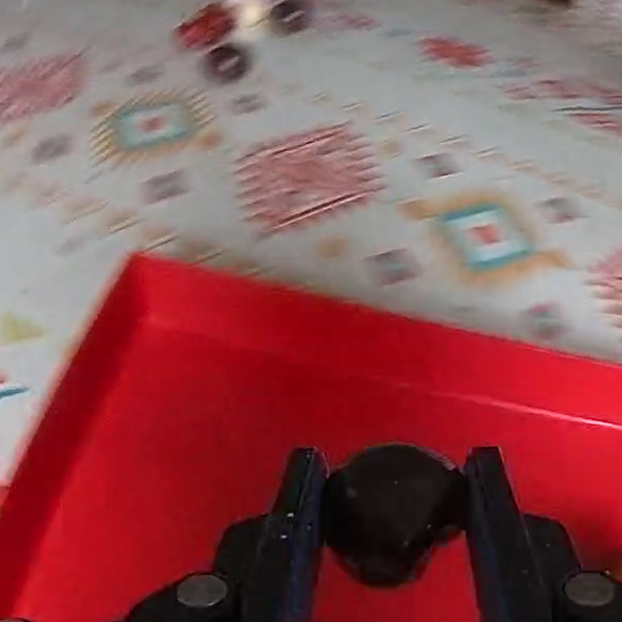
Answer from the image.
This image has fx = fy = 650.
Operator: Is the small dark round fruit at (394, 510) narrow enough to fit in a gripper that opens to 6 centimeters?
Robot: Yes
Operator: In comparison with the small dark round fruit at (394, 510), is the red tray at (294, 389) positioned left or right in the photo?
Robot: left
Operator: With respect to the camera, is the red tray at (294, 389) moved farther or closer when it's brought to the small dark round fruit at (394, 510)?
Robot: closer
